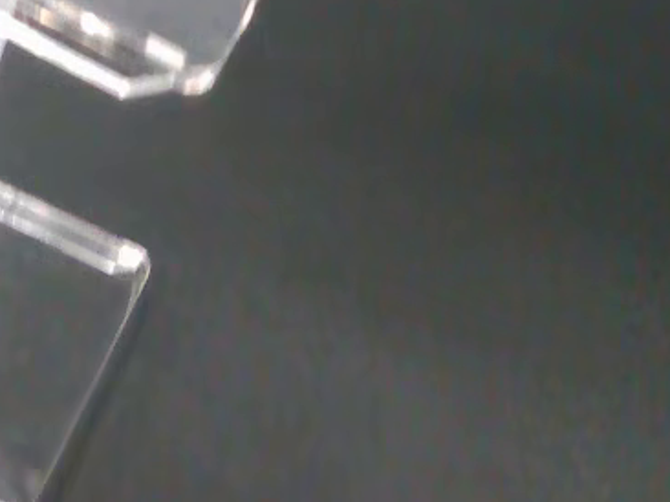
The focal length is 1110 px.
Operator: At what distance from the camera does the spot at (398, 429) appear (centimeters)? Round it. Digits only.
Robot: 36
Operator: Of the spot at (550, 435) and the spot at (451, 125), which has the smaller depth?
Robot: spot at (550, 435)
Operator: is the spot at (555, 371) more distant from the lens than the spot at (30, 383)
Robot: yes
Operator: What's the camera depth reading for the spot at (163, 70) (centimeters)? Round it. Digits only.
Robot: 17
Operator: what depth is the spot at (226, 310) at
Use centimeters. Round it. Digits only.
Robot: 36
